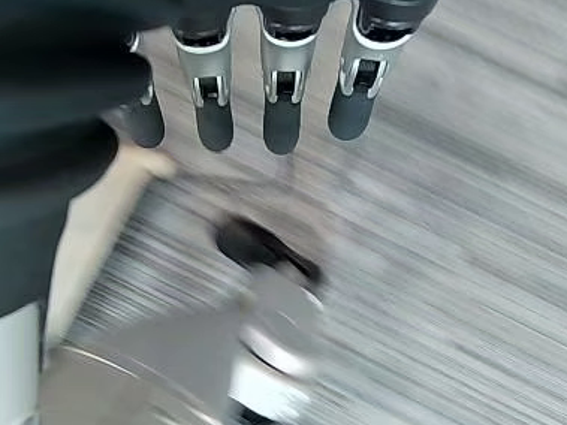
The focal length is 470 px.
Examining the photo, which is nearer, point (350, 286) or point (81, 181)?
point (81, 181)

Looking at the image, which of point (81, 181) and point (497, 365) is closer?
point (81, 181)

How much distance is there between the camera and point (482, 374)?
0.653 metres

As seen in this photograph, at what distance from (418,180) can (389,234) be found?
79 millimetres

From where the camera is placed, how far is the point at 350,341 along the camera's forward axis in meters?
0.653

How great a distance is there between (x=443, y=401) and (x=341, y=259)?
0.242 m

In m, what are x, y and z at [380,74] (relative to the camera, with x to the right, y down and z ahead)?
(0.033, -0.047, 0.171)

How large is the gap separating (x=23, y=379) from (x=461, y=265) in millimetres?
653

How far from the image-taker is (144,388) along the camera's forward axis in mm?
224

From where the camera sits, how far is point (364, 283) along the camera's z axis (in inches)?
25.60

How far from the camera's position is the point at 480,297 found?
652mm

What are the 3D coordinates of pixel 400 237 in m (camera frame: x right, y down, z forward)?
(0.155, 0.034, 0.649)

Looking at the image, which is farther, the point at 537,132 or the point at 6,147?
the point at 537,132

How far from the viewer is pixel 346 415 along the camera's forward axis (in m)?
0.655

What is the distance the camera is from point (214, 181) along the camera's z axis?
2.110ft

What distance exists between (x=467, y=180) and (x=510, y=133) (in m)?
0.077

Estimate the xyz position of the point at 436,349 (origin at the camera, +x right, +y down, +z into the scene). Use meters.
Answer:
(0.207, 0.188, 0.653)

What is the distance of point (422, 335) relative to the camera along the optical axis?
0.652 m

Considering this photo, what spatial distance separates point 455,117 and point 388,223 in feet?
0.519

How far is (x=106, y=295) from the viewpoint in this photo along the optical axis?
657mm

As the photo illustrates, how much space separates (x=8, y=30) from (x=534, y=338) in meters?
0.733
